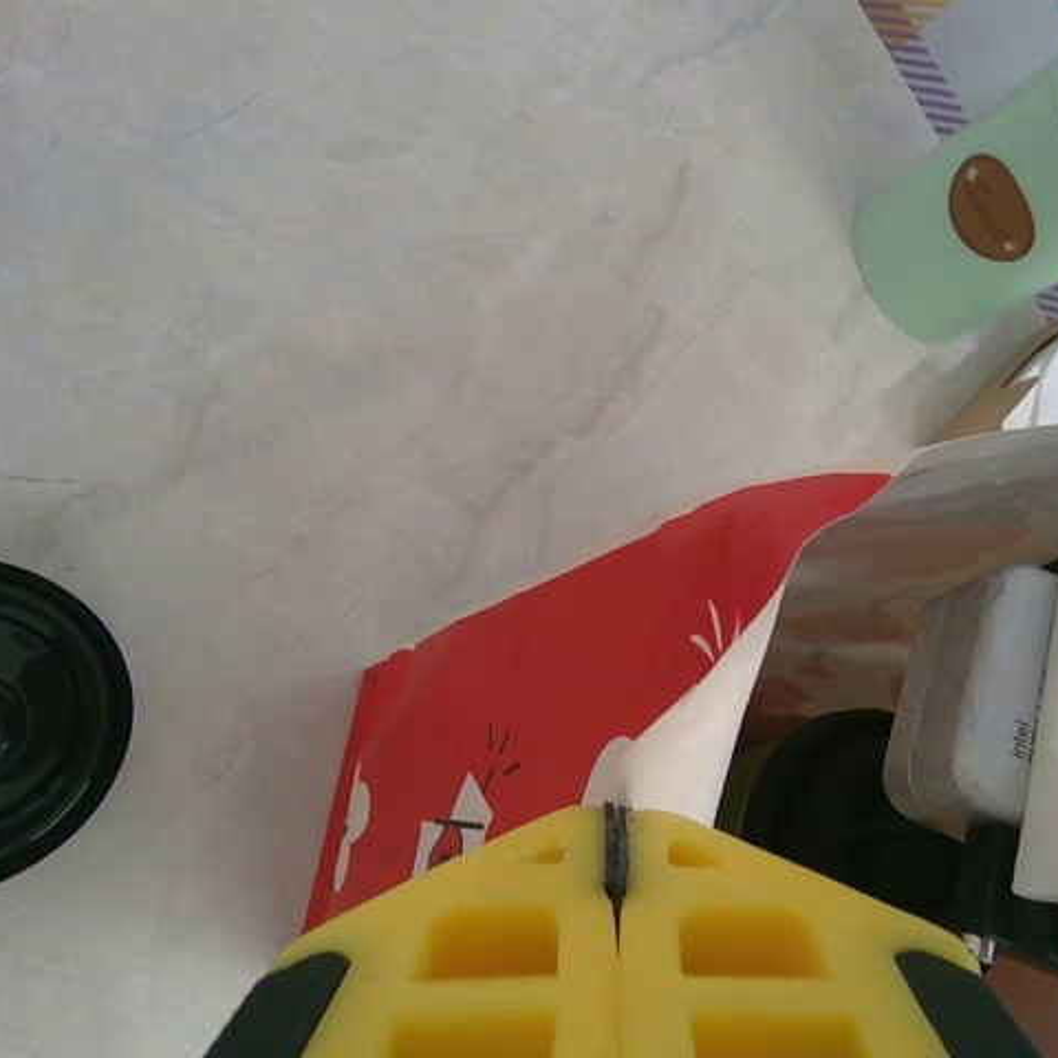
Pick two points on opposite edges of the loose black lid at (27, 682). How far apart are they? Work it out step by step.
Actual span ≈ 8.2 cm
Opposite edges: (27, 571), (27, 867)
Apparent span = 867 - 571 = 296 px
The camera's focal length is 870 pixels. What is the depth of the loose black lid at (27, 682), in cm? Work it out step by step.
Depth = focal length * actual span / apparent span = 870 * 8.2 / 296 = 24.1 cm
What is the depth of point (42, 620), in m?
0.246
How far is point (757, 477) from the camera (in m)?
0.440
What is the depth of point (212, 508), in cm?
30.7
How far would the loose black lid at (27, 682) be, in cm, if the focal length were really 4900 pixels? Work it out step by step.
Depth = focal length * actual span / apparent span = 4900 * 8.2 / 296 = 135.7 cm
